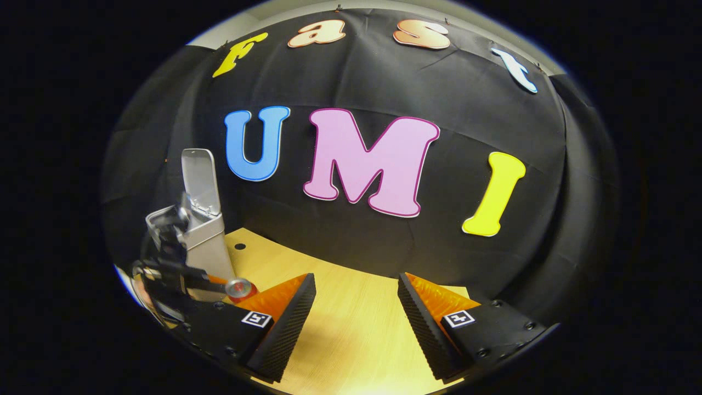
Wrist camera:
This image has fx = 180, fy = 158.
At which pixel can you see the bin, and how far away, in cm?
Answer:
column 211, row 241, 32cm
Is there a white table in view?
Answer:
nope
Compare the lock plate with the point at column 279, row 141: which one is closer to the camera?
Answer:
I'd need a view that shows the lock plate, and this one doesn't.
